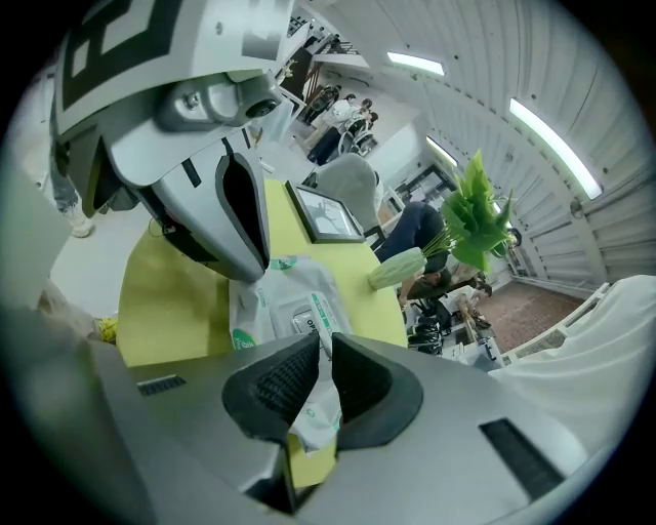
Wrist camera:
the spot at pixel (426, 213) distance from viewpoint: 112.8 centimeters
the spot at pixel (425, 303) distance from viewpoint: 246.0 centimeters
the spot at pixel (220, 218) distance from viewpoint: 7.4 centimeters
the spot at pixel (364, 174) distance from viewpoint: 86.1 centimeters
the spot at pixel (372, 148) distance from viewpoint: 388.9 centimeters
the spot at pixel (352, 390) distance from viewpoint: 7.1 centimeters
